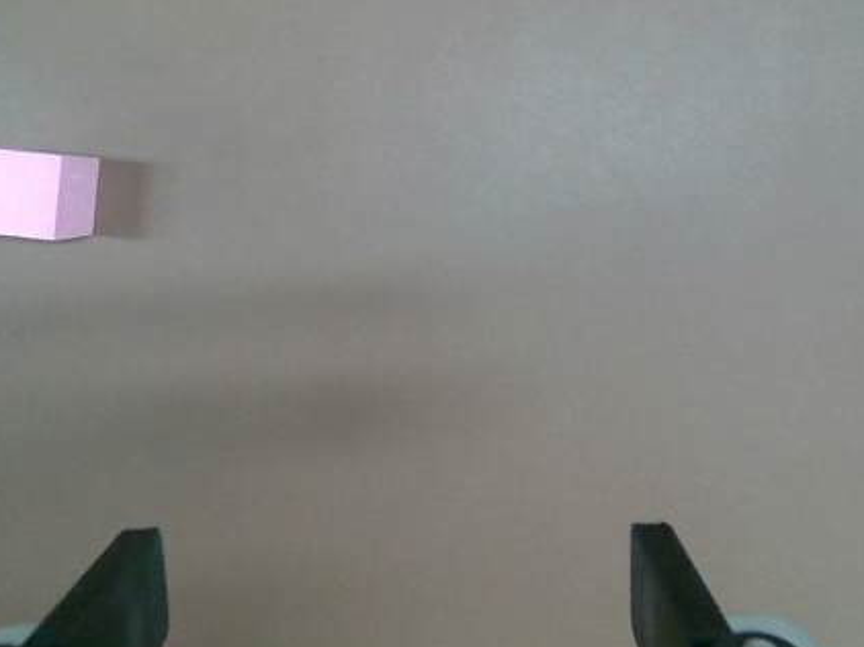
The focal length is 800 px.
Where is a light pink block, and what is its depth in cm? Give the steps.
Position in the image: (27, 193)
Edges: (28, 236), (36, 153)
Span in pixels = √((36 - 28)² + (236 - 153)²) = 83 px
True span ≈ 5.7 cm
Distance from the camera = focal length × true span / span in pixels = 800 × 5.7 / 83 = 54.9 cm
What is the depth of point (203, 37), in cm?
58.5
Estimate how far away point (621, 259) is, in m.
0.592
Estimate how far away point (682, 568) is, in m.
0.131
